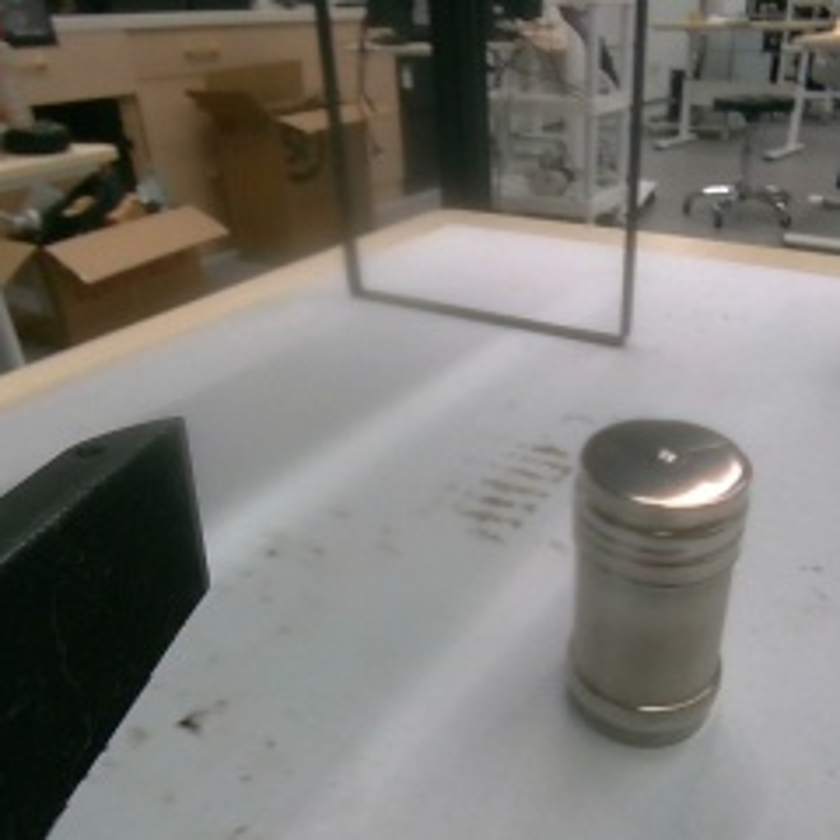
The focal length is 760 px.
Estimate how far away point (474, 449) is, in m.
0.339
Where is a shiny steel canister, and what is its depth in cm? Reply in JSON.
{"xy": [666, 474], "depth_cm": 17.4}
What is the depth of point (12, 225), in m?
2.164
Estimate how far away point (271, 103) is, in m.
2.634
